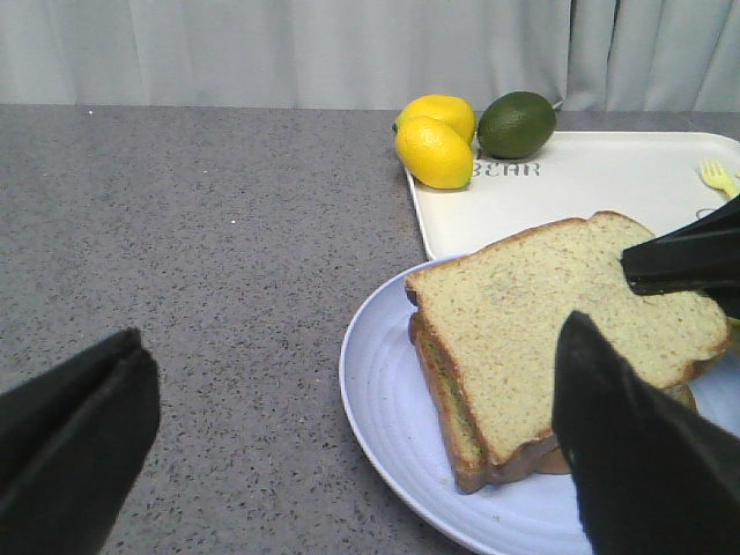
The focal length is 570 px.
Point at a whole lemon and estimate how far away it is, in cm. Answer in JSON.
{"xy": [433, 150], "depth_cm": 51.2}
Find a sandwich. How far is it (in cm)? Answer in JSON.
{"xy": [494, 305], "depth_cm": 30.4}
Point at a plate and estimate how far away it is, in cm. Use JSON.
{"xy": [527, 517], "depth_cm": 26.6}
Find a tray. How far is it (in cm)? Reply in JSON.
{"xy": [641, 176], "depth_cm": 57.7}
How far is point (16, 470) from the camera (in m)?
0.067
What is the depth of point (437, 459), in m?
0.290
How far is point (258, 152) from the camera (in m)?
0.602
